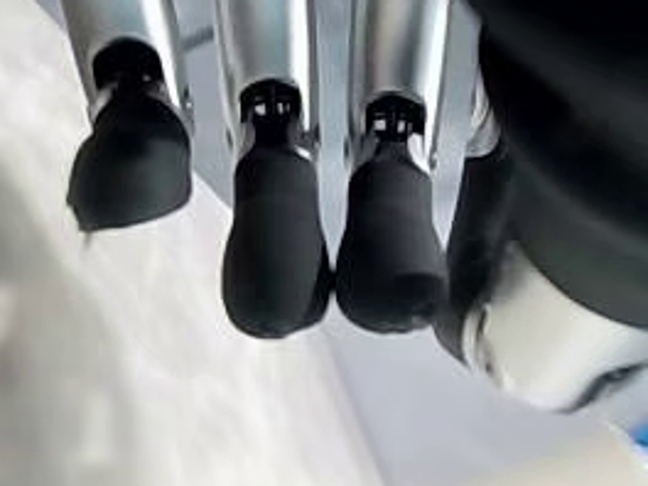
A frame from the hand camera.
How far is pixel (379, 72) from me, looking through this camera? About 134 millimeters.
Distance of pixel (8, 465) from the lens? About 103 millimeters.
Does pixel (479, 175) fall at a range of less than 200 millimeters from the camera? Yes.
how far is it pixel (379, 72) to pixel (25, 285) About 72 millimeters.
Is pixel (548, 389) less than 51 millimeters from the camera? No.
